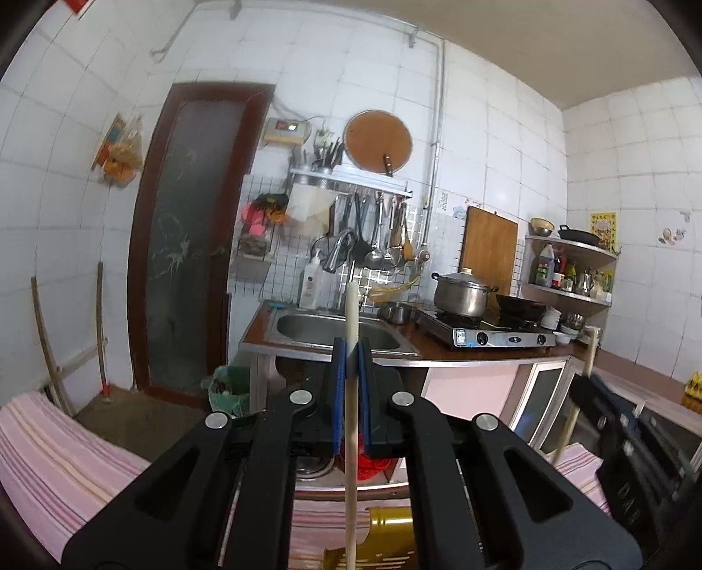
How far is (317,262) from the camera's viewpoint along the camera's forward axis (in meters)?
1.259

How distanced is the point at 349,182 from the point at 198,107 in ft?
3.225

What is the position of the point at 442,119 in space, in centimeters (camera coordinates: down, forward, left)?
(-95.4, 135.0, -54.2)

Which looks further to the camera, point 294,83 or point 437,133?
point 437,133

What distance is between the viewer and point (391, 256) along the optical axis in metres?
1.309

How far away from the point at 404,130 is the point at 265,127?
0.738m

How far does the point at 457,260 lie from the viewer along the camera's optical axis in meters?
1.467

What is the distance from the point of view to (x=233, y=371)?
3.869 feet

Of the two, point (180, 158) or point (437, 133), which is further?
point (437, 133)

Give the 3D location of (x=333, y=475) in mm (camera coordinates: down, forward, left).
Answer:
(782, 870, 71)

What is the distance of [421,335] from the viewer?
3.736ft

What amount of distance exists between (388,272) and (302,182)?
1.990 ft

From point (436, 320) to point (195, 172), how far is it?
1.383m

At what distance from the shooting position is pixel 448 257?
4.750ft

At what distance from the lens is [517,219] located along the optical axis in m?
1.549

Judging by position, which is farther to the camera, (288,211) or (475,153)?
(475,153)

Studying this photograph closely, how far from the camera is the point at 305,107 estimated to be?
1204mm

